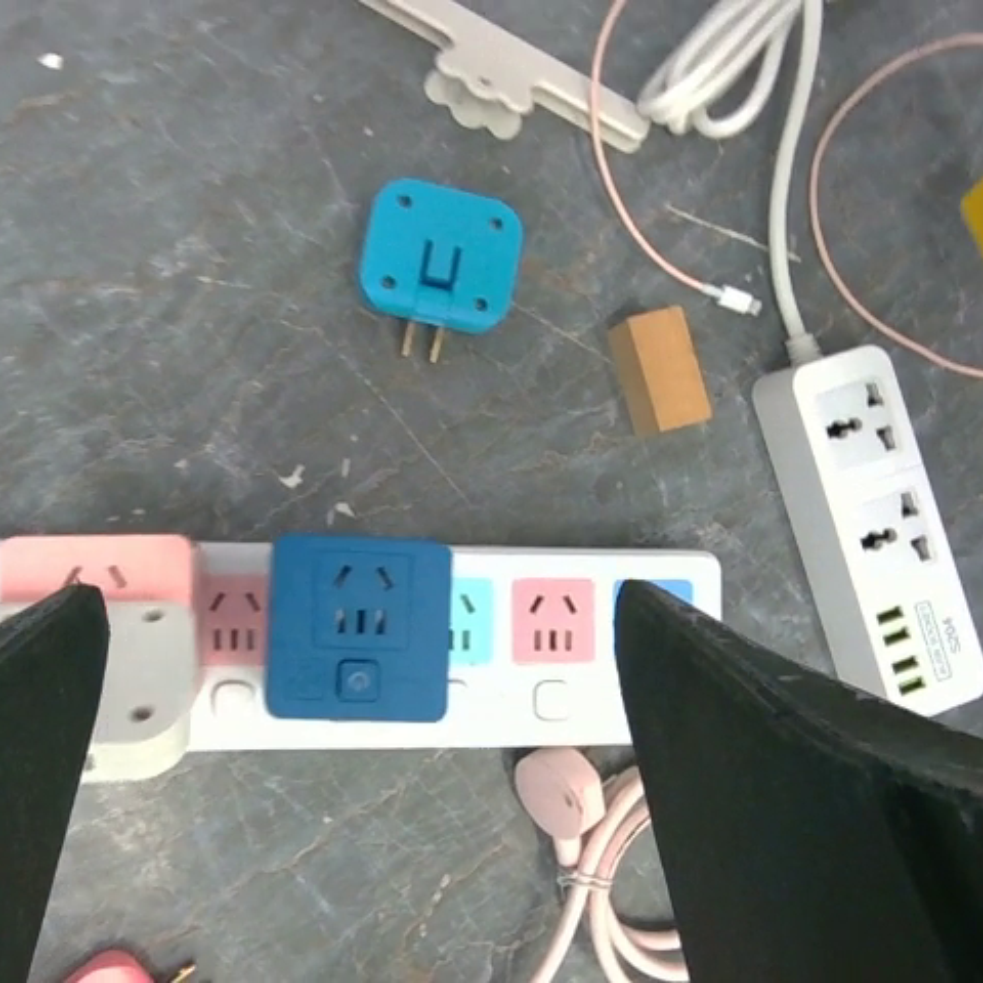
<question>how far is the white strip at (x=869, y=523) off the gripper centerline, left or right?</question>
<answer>Something like 8 inches to the right.</answer>
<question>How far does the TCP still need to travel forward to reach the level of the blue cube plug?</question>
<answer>Approx. 2 inches.</answer>
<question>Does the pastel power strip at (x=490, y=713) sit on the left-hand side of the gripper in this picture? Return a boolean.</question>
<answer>False</answer>
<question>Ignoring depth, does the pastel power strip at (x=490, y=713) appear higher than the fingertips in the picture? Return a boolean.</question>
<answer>False.</answer>
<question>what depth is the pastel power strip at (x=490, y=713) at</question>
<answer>Maybe 14 inches.</answer>
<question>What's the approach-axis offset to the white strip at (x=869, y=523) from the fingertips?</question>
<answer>Roughly 6 inches.</answer>
